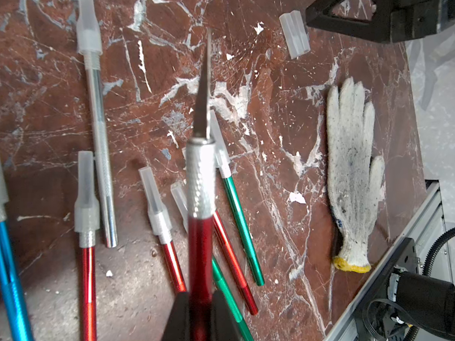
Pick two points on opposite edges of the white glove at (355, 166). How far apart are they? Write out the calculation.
Physical size ≈ 21.9 cm
Opposite edges: (354, 84), (357, 271)
Size in the image = √((357 - 354)² + (271 - 84)²) = 187 px
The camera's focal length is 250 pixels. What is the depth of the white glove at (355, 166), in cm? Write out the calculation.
Distance = focal length × physical size / size in the image = 250 × 21.9 / 187 = 29.3 cm
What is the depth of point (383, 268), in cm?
36.3
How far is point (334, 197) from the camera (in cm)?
28.3
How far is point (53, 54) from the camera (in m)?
0.137
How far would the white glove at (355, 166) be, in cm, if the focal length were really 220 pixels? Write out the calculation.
Distance = focal length × physical size / size in the image = 220 × 21.9 / 187 = 25.8 cm
